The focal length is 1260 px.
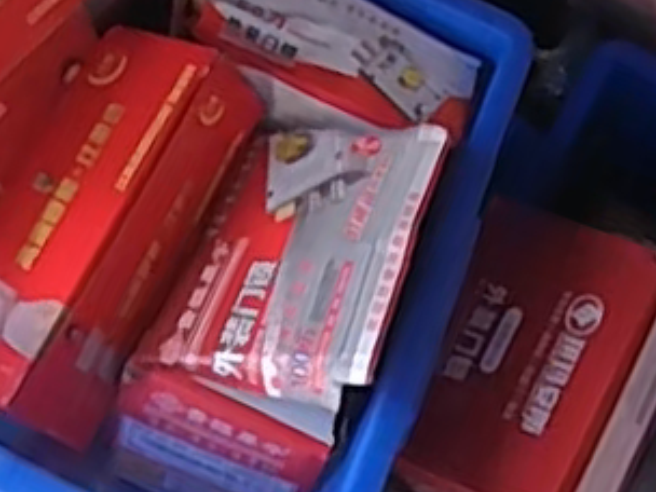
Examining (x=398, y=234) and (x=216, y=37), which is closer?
(x=398, y=234)

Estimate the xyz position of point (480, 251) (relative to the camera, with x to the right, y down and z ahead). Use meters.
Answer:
(0.069, 0.003, 0.567)

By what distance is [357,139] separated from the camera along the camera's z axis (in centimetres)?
52.1

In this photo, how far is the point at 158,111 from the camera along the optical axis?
1.676 feet

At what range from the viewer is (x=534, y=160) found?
2.194ft

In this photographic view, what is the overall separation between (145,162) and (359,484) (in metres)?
0.150

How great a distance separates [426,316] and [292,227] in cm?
6.5

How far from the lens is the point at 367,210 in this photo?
19.51 inches

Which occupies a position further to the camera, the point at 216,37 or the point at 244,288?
the point at 216,37

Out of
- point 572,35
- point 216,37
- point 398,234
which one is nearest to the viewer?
point 398,234

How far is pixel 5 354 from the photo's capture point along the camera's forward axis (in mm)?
483

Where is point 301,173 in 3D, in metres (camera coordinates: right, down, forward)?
(-0.011, -0.030, 0.522)

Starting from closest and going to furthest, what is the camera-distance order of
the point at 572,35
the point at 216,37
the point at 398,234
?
1. the point at 398,234
2. the point at 216,37
3. the point at 572,35

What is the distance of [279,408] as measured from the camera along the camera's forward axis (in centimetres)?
48.9

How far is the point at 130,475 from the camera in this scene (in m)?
0.573

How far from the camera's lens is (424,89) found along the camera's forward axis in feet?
1.833

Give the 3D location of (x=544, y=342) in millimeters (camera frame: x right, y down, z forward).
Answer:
(92, 41, 536)

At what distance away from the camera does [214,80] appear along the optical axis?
0.523 m

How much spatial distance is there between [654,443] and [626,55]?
0.203m

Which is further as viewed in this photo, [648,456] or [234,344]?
[648,456]

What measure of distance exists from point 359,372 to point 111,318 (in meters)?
0.106

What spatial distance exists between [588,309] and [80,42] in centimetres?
24.3
